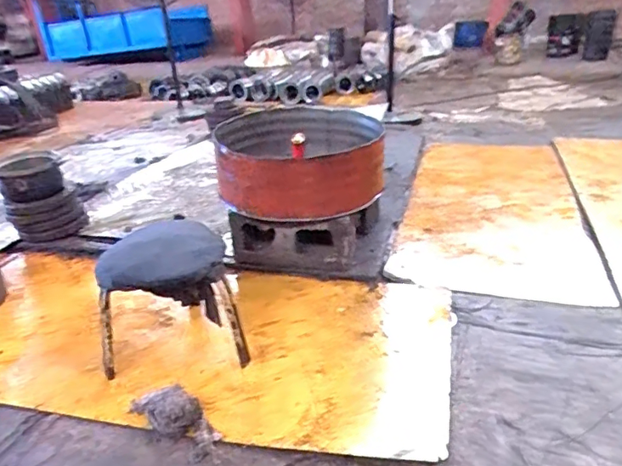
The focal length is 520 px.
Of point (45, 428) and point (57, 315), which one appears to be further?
point (57, 315)

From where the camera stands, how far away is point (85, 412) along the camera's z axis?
115.6 centimetres

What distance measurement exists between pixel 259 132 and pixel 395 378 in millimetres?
1056

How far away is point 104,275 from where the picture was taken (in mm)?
1113

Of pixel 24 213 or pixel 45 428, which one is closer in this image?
pixel 45 428

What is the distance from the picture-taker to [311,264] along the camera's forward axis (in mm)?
1515

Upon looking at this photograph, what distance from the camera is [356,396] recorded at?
3.547ft

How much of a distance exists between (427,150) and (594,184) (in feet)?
2.63

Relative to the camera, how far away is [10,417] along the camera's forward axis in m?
1.17

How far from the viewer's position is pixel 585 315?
130.2 cm

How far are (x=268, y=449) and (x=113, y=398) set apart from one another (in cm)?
40.7

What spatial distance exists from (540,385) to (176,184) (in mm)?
1839

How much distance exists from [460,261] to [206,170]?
141.5cm

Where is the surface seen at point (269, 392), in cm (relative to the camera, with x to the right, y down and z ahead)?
(-8.8, 34.1, 111.6)

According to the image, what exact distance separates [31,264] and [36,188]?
303mm

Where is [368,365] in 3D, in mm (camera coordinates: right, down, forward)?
(129, 296, 1170)

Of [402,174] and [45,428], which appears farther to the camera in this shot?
[402,174]

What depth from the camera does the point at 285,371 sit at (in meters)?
1.18

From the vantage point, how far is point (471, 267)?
1516 millimetres

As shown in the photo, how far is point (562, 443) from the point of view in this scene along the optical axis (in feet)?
3.15

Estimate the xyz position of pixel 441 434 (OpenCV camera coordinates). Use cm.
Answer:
(23.9, 36.8, 95.6)

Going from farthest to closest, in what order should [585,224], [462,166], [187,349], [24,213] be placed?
[462,166]
[24,213]
[585,224]
[187,349]

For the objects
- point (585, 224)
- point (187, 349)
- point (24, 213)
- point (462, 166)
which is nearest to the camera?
point (187, 349)
